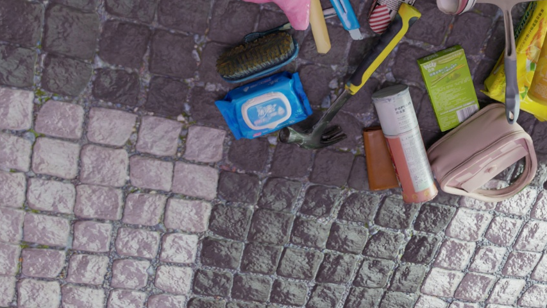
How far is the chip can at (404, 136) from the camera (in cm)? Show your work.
Opposite edges: (388, 86), (424, 202)
Actual span parallel to the image plane ≈ 22.5 cm
Apparent span = √((424 − 388)² + (202 − 86)²) = 121 px
Focal length ≈ 590 px
Depth = focal length × actual span ÷ apparent span = 590 × 22.5 ÷ 121 = 109.7 cm
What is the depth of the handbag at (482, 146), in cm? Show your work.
Opposite edges: (442, 191), (525, 131)
Actual span parallel to the image plane ≈ 20.3 cm
Apparent span = √((525 − 442)² + (191 − 131)²) = 102 px
Depth = focal length × actual span ÷ apparent span = 590 × 20.3 ÷ 102 = 117.4 cm
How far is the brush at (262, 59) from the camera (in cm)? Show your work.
Opposite edges: (216, 68), (298, 45)
Actual span parallel to the image plane ≈ 14.6 cm
Apparent span = √((298 − 216)² + (68 − 45)²) = 85 px
Depth = focal length × actual span ÷ apparent span = 590 × 14.6 ÷ 85 = 101.3 cm
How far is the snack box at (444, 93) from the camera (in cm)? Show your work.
Opposite edges: (438, 51), (462, 122)
Actual span parallel to the image plane ≈ 14.1 cm
Apparent span = √((462 − 438)² + (122 − 51)²) = 75 px
Depth = focal length × actual span ÷ apparent span = 590 × 14.1 ÷ 75 = 110.9 cm
